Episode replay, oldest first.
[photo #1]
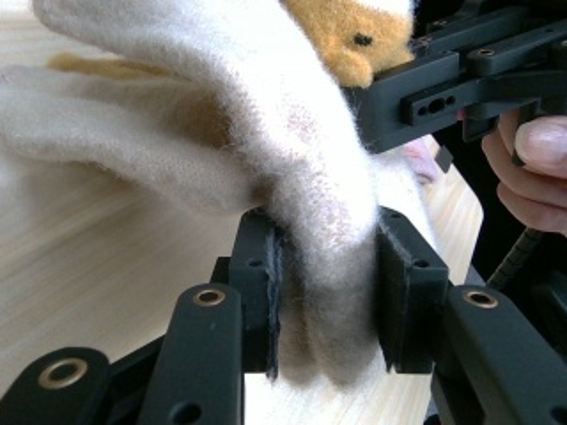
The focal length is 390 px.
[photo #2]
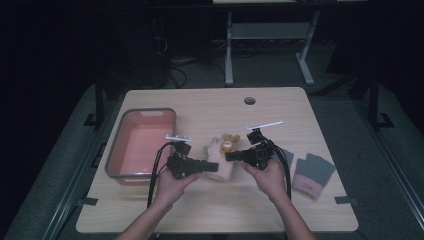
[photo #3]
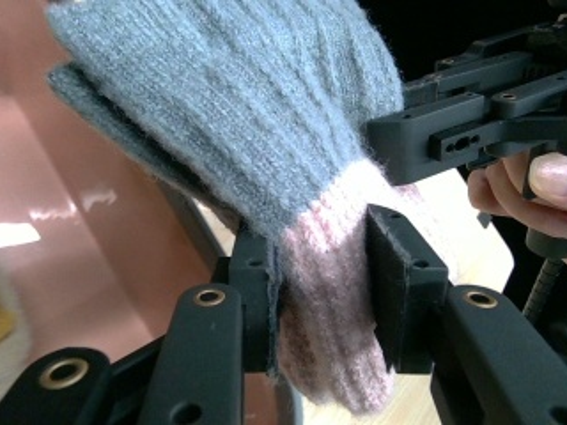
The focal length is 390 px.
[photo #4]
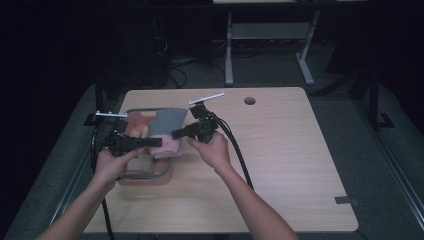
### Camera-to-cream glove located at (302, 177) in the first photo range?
about 3.4 inches

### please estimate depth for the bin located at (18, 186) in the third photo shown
about 8.4 inches

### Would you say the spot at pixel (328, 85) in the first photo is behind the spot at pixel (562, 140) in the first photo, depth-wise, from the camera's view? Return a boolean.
false

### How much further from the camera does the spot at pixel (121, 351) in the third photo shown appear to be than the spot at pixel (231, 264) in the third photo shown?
about 5.1 inches

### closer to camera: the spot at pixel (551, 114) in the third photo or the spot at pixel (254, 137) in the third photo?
the spot at pixel (254, 137) in the third photo

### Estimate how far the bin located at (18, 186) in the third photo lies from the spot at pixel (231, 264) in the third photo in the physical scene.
about 7.6 inches

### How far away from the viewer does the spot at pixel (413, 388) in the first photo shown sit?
about 9.8 inches

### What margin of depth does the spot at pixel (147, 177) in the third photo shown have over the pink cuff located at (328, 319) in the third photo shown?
about 3.4 inches

